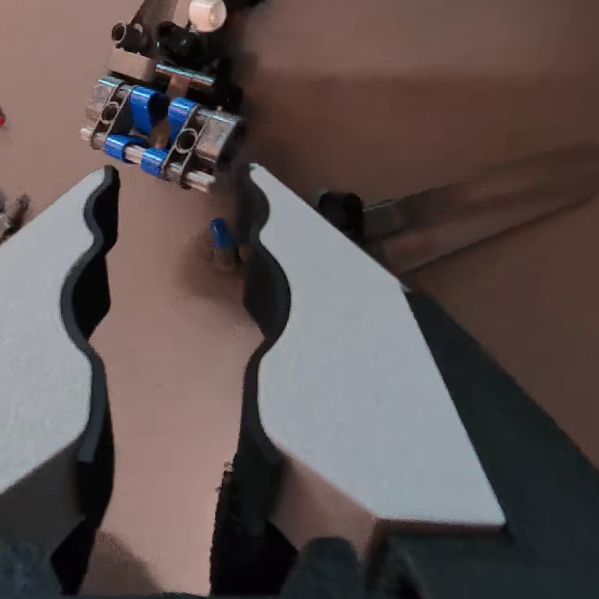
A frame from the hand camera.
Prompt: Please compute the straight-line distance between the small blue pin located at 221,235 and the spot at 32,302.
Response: Roughly 0.096 meters in a straight line.

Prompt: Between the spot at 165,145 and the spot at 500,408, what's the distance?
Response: Best guess: 0.118 meters.

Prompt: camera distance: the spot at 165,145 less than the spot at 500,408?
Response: No.

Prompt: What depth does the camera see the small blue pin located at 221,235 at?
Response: About 0.178 meters.

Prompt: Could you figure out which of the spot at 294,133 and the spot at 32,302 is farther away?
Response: The spot at 294,133, I'd say.

